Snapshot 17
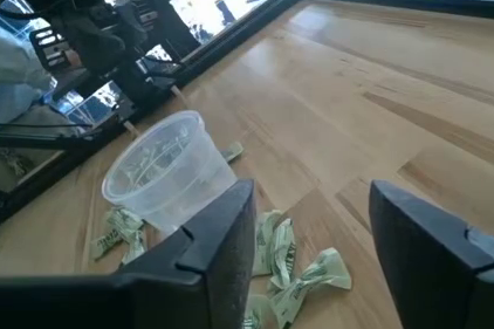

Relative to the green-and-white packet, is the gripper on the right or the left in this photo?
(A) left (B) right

A

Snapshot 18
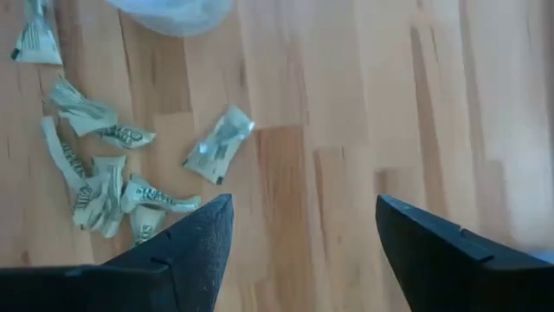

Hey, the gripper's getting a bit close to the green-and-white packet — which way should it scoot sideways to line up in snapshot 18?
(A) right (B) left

B

